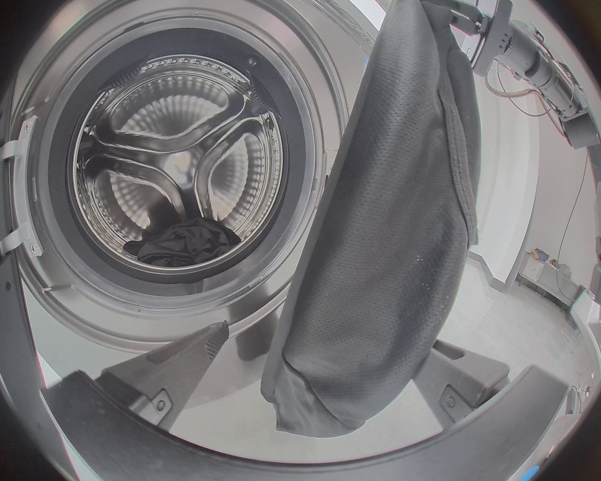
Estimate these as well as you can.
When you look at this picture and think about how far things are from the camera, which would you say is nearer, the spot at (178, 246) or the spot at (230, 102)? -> spot at (178, 246)
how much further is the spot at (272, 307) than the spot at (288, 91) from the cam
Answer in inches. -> 4.2
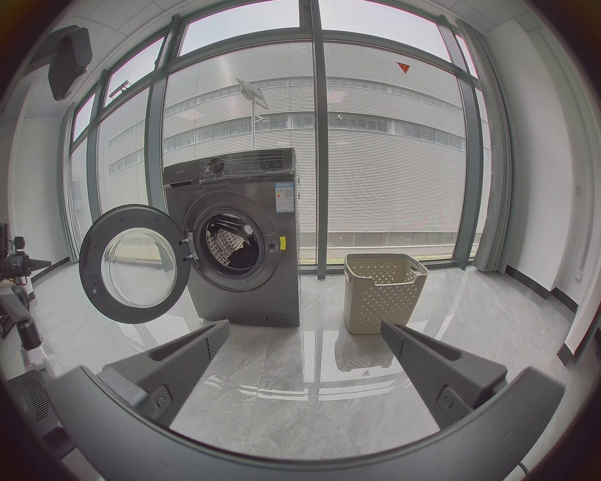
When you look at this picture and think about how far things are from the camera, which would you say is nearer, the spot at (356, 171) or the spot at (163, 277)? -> spot at (163, 277)
